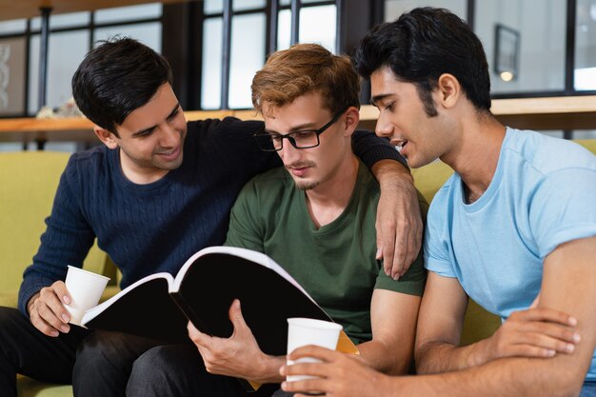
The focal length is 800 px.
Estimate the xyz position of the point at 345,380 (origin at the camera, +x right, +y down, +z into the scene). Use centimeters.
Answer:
(7, 26, 113)

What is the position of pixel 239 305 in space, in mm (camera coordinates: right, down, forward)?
(-94, 172, 1287)

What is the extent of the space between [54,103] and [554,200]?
14.0 feet

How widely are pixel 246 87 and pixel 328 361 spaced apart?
11.9ft

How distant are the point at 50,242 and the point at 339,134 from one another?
769mm

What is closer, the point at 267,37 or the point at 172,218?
the point at 172,218

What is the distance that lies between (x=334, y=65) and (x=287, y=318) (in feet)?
1.98

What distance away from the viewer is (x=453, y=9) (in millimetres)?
3861

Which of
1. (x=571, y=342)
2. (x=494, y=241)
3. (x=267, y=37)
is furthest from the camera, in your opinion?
(x=267, y=37)

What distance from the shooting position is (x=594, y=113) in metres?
2.00

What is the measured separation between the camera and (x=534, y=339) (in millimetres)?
1125

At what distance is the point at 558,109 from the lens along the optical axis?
1998 mm

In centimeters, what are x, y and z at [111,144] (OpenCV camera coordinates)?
(-45, -13, 192)

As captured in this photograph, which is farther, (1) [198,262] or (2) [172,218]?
(2) [172,218]

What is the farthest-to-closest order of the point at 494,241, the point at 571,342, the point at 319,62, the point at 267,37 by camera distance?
the point at 267,37, the point at 319,62, the point at 494,241, the point at 571,342

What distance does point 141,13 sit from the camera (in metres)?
4.71

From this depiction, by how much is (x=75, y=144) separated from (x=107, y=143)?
117 inches

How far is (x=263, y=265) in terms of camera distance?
3.95 ft

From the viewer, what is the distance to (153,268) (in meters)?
1.91

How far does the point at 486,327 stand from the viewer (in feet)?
5.68

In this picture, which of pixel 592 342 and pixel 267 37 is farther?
pixel 267 37

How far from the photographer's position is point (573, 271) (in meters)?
1.14

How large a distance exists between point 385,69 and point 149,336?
0.67 m
